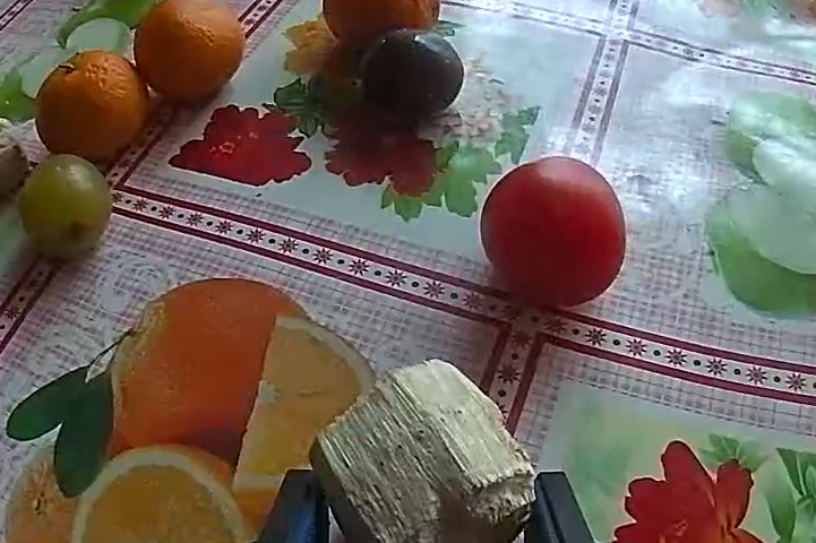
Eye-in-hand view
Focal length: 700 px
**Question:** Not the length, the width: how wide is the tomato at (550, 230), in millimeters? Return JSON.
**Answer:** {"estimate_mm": 31}

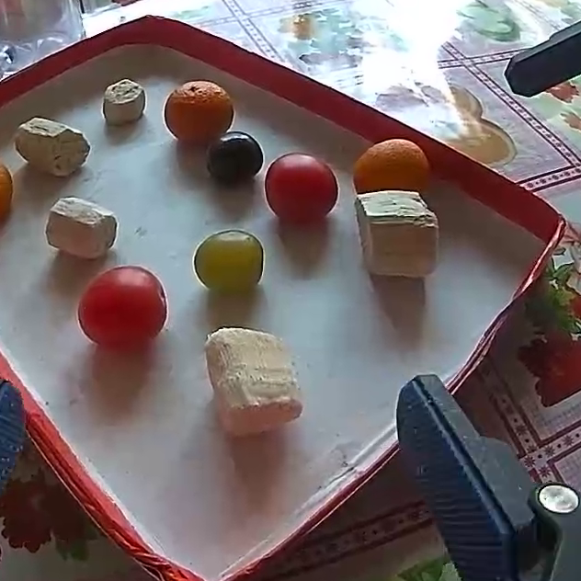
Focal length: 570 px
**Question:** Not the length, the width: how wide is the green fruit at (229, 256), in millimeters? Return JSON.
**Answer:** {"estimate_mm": 27}

